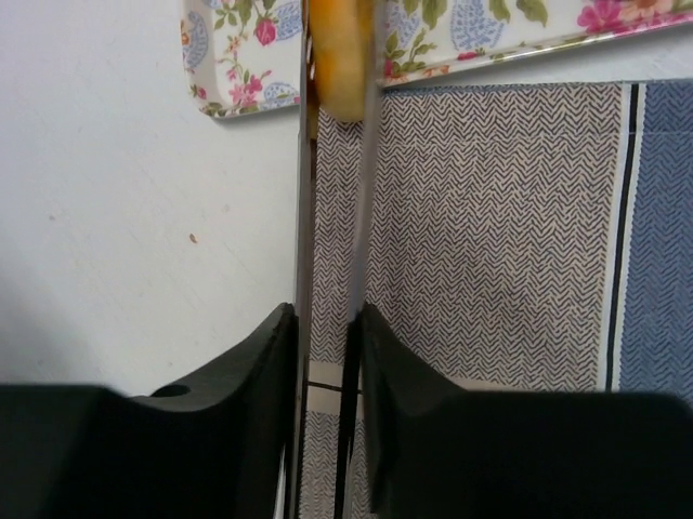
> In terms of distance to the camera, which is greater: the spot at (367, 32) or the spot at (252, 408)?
The spot at (367, 32)
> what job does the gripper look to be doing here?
Picking up or placing a yellow-orange item
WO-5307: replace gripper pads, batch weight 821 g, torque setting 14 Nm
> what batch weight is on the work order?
821 g
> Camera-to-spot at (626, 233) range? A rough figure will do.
7 inches
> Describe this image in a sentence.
A wrist or gripper camera looks past two dark jaws with long thin metal blades holding a yellow-orange object near a floral tray, with a patterned cloth on a white surface.
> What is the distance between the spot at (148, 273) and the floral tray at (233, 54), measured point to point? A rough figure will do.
5 inches
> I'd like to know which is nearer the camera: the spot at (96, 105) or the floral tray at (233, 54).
The floral tray at (233, 54)
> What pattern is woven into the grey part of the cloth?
It has a dark and light herringbone zigzag.
